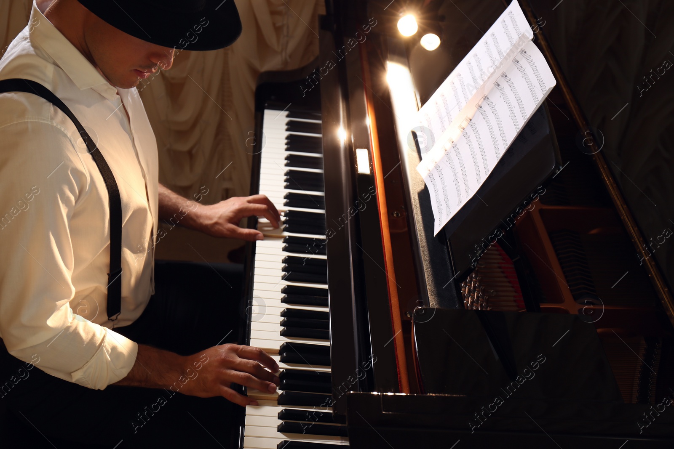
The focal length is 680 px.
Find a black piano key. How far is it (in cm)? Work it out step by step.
Pixel: (313, 429)
Opposite edges: (278, 427), (346, 431)
Span in the image = √((346 − 278)² + (431 − 427)²) = 68 px
Actual span ≈ 10.0 cm
Depth = focal length × actual span / span in the image = 680 × 10.0 / 68 = 100.0 cm
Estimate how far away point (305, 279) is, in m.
1.185
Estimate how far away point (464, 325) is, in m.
0.906
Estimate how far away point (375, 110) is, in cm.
125.7
